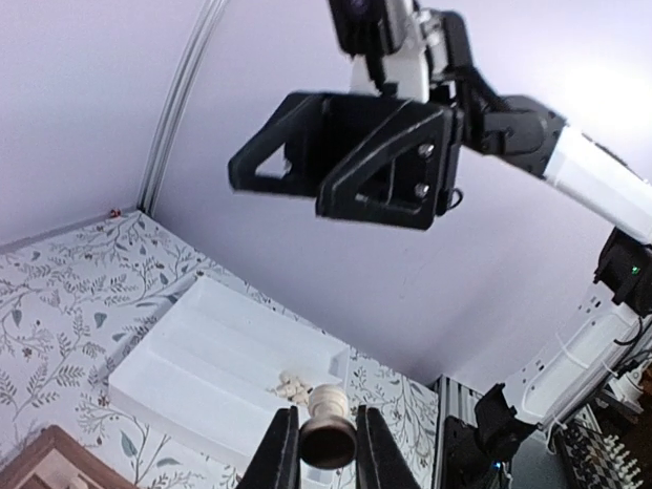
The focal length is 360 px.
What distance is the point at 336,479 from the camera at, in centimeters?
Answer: 36 centimeters
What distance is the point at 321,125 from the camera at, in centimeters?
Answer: 20 centimeters
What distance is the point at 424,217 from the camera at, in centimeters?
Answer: 18 centimeters
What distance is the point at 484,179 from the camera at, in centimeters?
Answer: 55 centimeters
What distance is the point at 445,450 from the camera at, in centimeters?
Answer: 46 centimeters
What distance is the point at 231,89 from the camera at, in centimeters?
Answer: 63 centimeters
